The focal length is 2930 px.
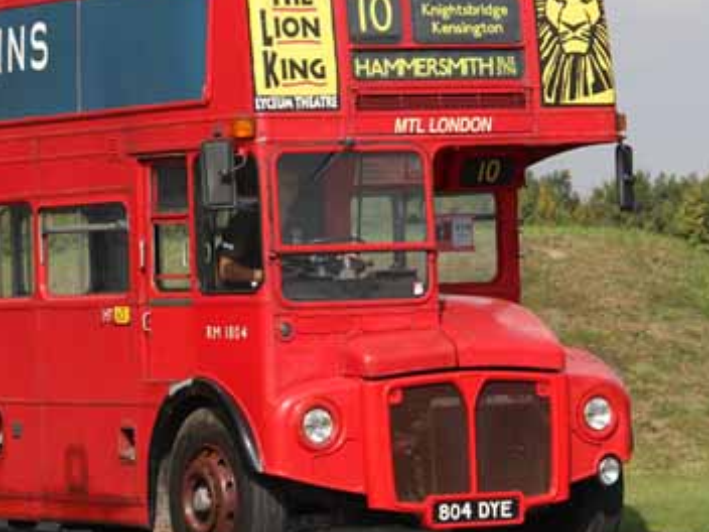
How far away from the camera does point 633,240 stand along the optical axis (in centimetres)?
3841

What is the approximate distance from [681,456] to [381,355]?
13281 mm

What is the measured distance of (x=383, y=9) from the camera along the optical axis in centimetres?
1815

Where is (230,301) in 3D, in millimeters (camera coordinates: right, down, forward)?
(-765, 218, 18140)

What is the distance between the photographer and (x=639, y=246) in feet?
125

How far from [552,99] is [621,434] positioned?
2.15 m

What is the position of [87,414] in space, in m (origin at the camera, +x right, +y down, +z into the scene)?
(-1.81, 1.00, 19.87)

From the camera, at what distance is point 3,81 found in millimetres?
20485

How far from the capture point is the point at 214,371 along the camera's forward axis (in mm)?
18242

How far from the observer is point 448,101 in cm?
1834

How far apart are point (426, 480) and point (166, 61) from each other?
319 cm

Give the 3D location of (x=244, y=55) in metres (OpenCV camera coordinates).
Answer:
(-0.67, -1.28, 17.80)

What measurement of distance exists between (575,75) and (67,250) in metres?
3.82

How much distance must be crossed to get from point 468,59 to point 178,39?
1.83m

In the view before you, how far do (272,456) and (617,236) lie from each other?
21.5 metres

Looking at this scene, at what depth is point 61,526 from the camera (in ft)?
68.7

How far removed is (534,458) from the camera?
1807cm

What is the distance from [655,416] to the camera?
103 ft
